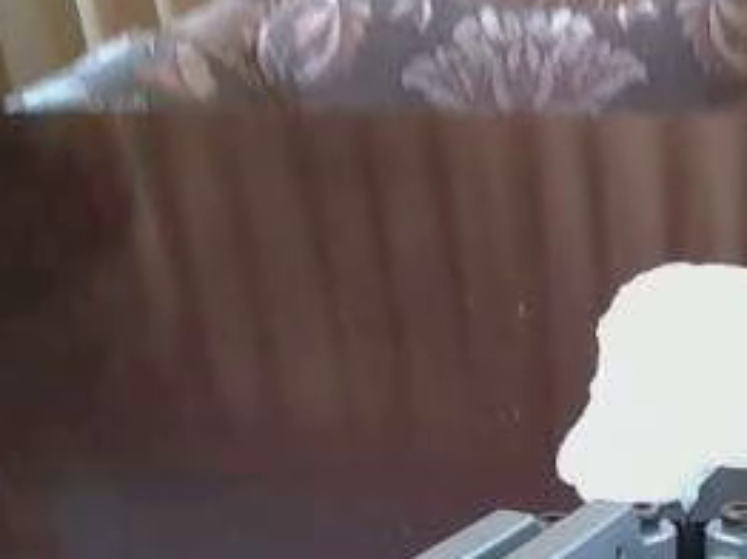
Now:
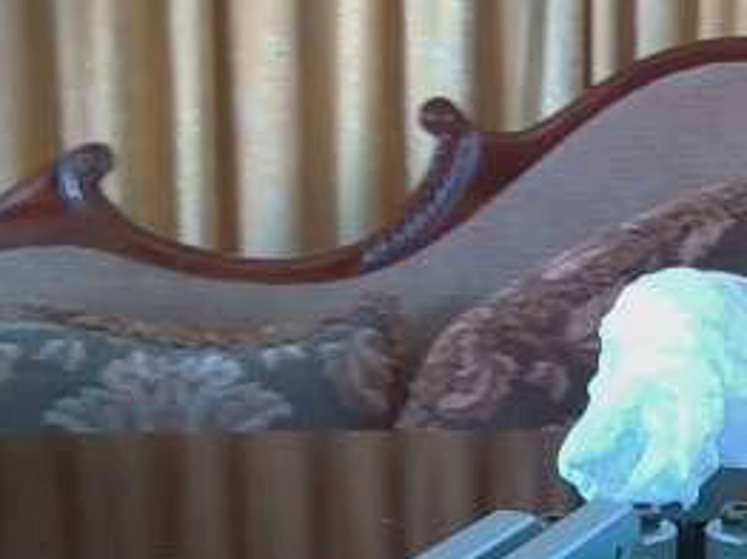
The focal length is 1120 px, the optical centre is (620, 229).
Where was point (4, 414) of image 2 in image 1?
[363, 76]
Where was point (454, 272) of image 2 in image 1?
out of view
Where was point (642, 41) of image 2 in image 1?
out of view
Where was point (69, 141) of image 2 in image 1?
out of view
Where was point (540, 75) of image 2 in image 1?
out of view
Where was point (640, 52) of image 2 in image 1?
out of view
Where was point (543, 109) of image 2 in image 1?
out of view
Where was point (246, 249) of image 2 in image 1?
out of view
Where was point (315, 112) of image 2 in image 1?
out of view
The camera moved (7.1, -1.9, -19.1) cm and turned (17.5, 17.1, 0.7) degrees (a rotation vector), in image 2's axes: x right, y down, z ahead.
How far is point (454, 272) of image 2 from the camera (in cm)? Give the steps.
Same point in image 1: out of view, so can't triangulate
Depth ≈ 179.6 cm
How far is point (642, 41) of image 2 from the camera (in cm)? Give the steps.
Same point in image 1: out of view, so can't triangulate
Depth ≈ 238.7 cm
